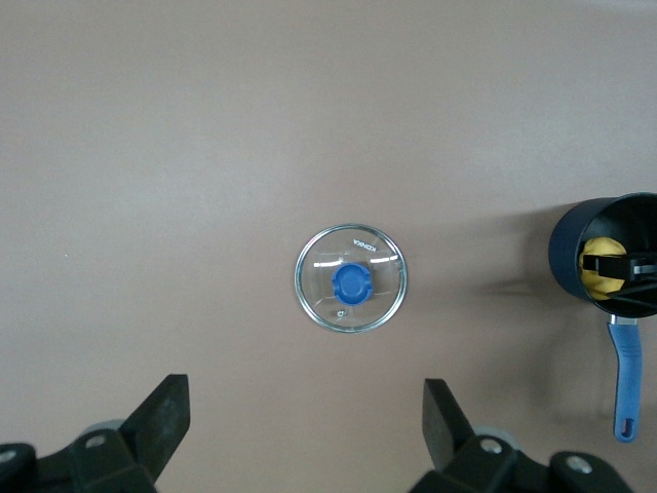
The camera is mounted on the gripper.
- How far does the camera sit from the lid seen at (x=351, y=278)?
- 57cm
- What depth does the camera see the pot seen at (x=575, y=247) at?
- 53cm
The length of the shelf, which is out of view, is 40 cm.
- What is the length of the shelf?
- 40 cm.
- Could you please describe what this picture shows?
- The picture shows a round glass lid with a blue knob on a plain beige-grey surface, with a dark blue pot holding a yellow object at the right and black gripper parts along the bottom edge.
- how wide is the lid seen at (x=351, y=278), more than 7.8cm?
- Yes
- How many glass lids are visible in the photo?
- One glass lid.
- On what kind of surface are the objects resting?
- They are on a plain, smooth, beige-grey surface.
